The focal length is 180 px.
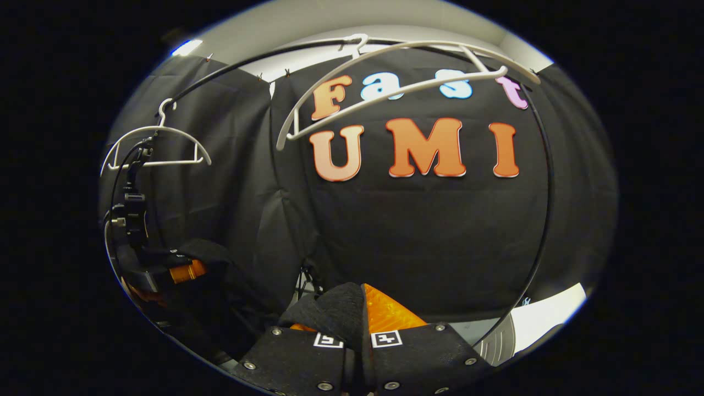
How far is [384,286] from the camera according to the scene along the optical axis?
3.070 feet

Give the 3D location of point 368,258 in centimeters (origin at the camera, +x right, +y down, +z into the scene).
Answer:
(8.4, 36.3, 94.8)

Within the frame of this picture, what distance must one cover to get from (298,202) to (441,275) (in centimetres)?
95.9

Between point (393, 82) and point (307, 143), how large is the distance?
0.64 m

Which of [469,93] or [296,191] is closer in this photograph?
[469,93]

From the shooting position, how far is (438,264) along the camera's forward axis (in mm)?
801

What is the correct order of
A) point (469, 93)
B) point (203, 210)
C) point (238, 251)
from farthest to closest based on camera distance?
point (238, 251) → point (203, 210) → point (469, 93)

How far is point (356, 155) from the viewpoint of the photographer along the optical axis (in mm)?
887

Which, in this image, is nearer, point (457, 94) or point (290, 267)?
point (457, 94)

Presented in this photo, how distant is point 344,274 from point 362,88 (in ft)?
4.13

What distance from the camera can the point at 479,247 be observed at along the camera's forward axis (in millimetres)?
705

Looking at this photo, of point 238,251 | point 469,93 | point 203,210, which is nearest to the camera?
point 469,93

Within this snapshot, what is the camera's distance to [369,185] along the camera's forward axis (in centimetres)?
88.1

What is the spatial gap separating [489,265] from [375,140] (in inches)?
38.77

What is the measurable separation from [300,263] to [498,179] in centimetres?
126.7

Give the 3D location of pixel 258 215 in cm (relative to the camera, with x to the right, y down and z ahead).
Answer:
(-60.9, 9.9, 100.9)

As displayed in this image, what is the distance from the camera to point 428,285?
83.3 cm

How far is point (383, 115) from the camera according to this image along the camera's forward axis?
2.562 feet

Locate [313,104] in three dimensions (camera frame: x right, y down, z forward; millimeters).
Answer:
(-241, -668, 890)

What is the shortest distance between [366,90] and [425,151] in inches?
19.34

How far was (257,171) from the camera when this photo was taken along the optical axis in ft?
3.20

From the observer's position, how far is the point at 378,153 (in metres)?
0.83

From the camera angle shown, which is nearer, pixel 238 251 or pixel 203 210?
pixel 203 210
